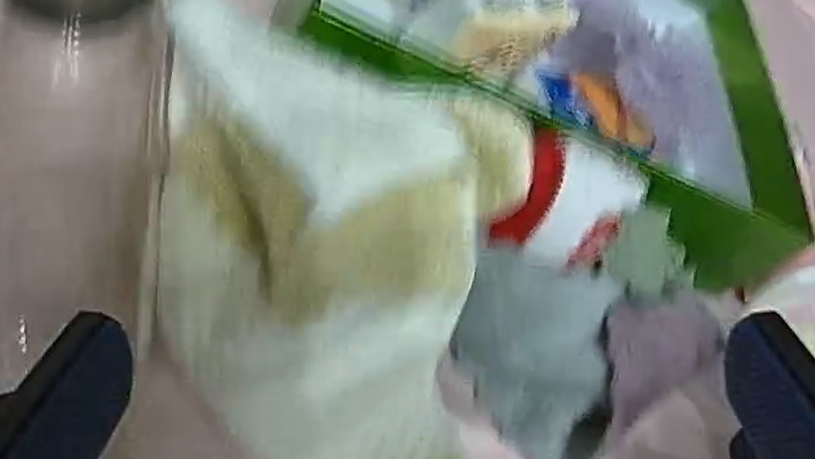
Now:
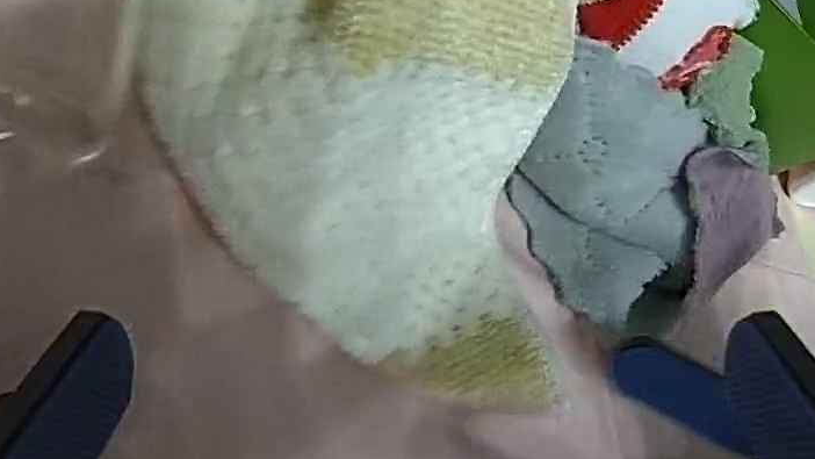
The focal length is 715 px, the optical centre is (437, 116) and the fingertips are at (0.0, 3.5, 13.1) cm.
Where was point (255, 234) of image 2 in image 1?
[248, 424]
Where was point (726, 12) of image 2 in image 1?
[610, 203]
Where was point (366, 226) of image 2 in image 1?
[326, 412]
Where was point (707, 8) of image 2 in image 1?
[592, 205]
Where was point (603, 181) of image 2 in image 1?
[527, 345]
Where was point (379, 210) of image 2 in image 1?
[333, 400]
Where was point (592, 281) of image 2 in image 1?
[530, 419]
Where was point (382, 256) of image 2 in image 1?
[341, 430]
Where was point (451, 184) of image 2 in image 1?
[388, 376]
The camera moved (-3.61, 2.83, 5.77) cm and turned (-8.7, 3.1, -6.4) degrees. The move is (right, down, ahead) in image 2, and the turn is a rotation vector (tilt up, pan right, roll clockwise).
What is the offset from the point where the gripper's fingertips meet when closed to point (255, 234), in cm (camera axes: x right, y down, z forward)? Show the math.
Same point in image 1: (248, 424)
Lens distortion: too large to triangulate
Depth by eye ≈ 13.7 cm
Right of the camera = (x - centre x) * depth / focal length = (255 - 437) * 13.7 / 715 = -3.5 cm
Down from the camera = (y - centre y) * depth / focal length = (234 - 116) * 13.7 / 715 = 2.3 cm
From the fingertips = (right, down, depth) - fingertips = (-3.5, 2.3, 13.7) - (0.0, 3.5, 13.1) = (-3.5, -1.2, 0.6) cm
If I closed now, would that point be between the fingertips? maybe
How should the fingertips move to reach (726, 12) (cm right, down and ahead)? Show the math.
Same point in image 1: (610, 203)
Lens distortion: too large to triangulate
Depth by eye ≈ 19.0 cm
Right of the camera ≈ 8.2 cm
Down from the camera ≈ -3.0 cm
From the fingertips = (right, down, depth) - fingertips = (8.2, -3.0, 19.0) - (0.0, 3.5, 13.1) = (8.2, -6.5, 5.9) cm
If I closed now, would that point be between the fingertips? no
